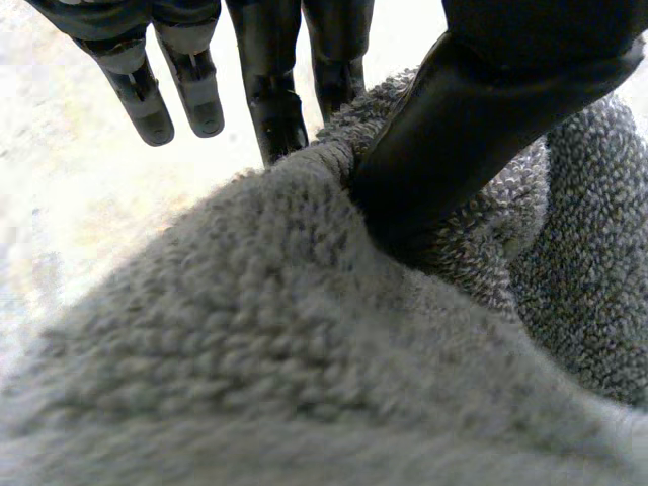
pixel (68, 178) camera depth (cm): 59.6
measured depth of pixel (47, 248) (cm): 58.7
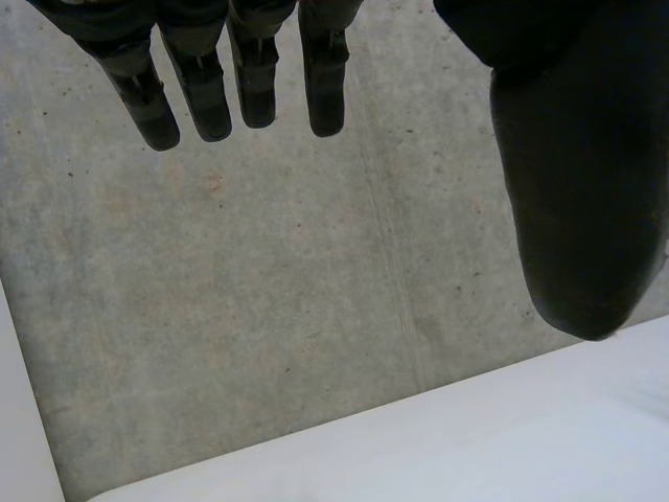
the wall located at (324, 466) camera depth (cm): 53.3
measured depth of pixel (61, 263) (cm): 60.1
